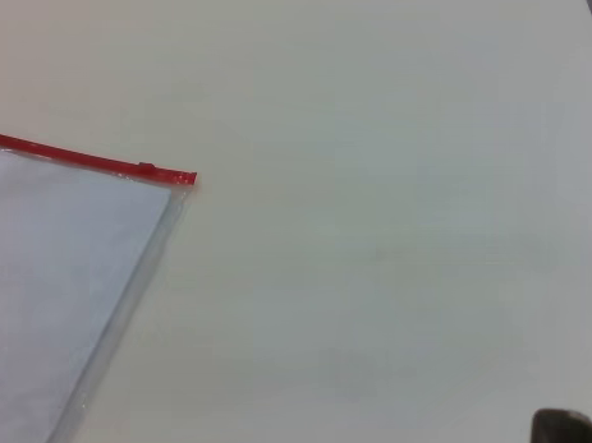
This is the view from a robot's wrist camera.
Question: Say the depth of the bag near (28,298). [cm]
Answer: The camera is 53.8 cm from the bag near (28,298).

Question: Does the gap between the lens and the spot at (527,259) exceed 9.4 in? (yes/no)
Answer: Yes.

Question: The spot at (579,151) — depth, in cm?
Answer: It's roughly 59.2 cm from the lens.

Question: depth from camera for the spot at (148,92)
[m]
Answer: I'd say 0.644 m.

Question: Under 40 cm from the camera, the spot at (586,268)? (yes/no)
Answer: No.

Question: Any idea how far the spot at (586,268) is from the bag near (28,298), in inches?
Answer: About 15.1 in.

